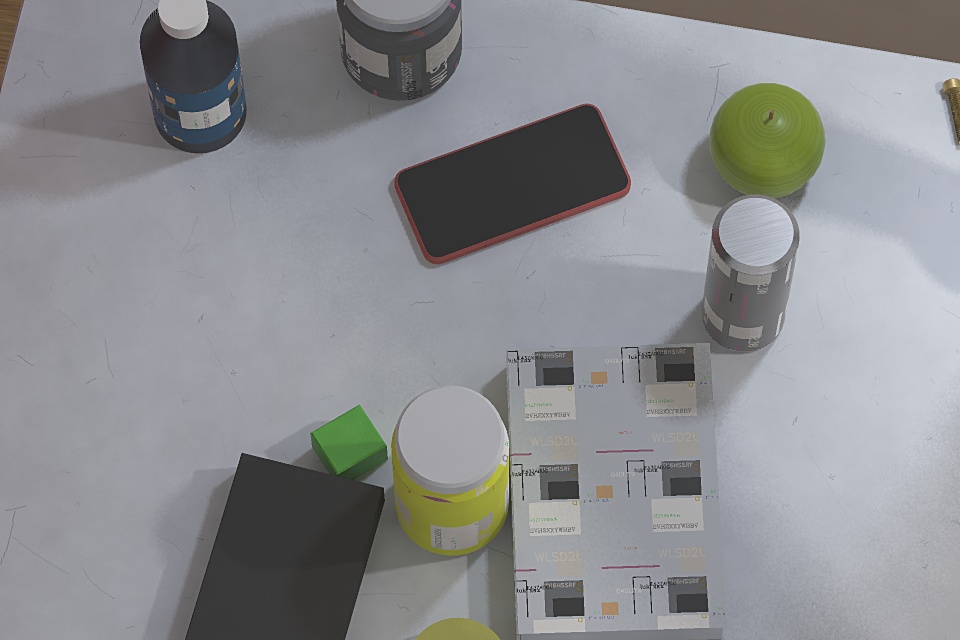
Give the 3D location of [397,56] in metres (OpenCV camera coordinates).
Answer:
(-0.052, -0.167, 2.401)

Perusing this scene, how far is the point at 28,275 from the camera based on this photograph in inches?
95.38

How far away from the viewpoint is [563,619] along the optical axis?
2.30 m

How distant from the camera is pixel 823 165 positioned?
2449 mm

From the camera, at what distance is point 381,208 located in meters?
2.44

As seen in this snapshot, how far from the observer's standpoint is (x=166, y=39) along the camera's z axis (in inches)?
92.26

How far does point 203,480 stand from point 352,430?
101mm

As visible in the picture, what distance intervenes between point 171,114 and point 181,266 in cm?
9.8

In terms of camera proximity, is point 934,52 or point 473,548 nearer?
point 473,548

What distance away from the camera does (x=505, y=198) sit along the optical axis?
2432 mm

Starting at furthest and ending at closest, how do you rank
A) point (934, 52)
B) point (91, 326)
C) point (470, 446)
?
1. point (934, 52)
2. point (91, 326)
3. point (470, 446)

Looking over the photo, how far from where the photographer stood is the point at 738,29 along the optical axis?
2.49 m

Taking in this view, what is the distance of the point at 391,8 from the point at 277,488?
0.31 m

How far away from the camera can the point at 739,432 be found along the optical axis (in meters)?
2.38

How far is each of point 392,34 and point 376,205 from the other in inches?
4.80

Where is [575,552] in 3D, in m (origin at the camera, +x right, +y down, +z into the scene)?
(0.058, 0.142, 2.318)
